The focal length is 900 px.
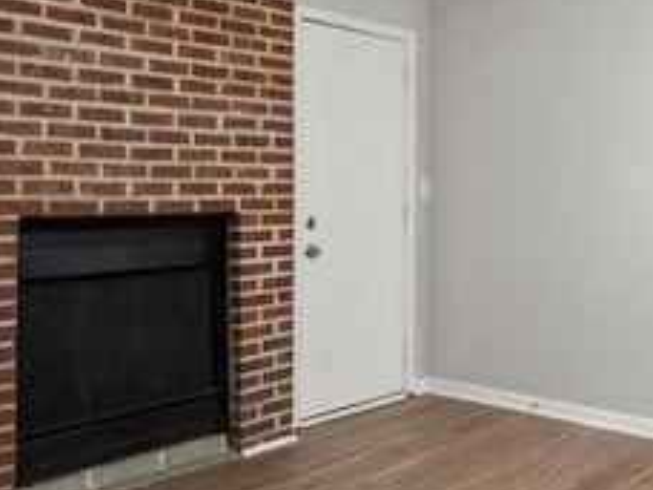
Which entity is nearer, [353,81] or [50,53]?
[50,53]

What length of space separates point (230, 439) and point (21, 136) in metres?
1.63

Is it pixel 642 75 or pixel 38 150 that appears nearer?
pixel 38 150

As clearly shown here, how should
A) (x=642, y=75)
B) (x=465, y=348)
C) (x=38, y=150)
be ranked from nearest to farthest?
(x=38, y=150) < (x=642, y=75) < (x=465, y=348)

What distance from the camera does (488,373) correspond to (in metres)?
4.87

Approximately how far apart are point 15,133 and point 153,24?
0.74m

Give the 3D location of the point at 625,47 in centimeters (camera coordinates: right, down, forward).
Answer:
(144, -95, 417)

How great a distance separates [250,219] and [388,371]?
1383 mm

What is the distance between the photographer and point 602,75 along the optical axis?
428cm

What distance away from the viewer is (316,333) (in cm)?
455

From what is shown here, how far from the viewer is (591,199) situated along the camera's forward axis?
4.35 m

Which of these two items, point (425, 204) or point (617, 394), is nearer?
point (617, 394)

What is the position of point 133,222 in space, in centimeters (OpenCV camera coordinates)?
(-77, -10, 373)

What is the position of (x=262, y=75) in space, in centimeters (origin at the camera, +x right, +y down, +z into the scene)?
(-28, -76, 403)

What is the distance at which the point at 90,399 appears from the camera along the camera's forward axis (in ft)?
11.9

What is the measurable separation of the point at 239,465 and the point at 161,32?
1836 mm

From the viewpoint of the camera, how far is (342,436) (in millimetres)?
4288

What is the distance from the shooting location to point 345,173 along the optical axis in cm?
463

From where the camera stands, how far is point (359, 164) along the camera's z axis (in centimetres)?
471

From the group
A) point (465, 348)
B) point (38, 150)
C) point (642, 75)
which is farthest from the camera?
point (465, 348)

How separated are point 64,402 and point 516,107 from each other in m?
2.65

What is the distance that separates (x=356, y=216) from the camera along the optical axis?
4.71 m

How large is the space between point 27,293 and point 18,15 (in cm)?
101
